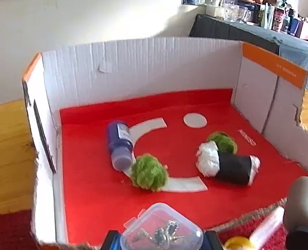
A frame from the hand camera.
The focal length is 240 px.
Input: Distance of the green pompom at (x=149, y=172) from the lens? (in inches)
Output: 8.2in.
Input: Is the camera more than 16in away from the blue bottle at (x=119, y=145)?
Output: No.
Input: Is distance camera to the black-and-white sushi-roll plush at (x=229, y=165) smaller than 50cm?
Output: Yes.
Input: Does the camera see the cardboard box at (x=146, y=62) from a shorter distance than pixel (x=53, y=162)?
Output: No.
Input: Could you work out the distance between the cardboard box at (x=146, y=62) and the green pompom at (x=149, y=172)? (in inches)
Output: 6.2in.
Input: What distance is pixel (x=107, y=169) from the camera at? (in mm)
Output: 241mm.
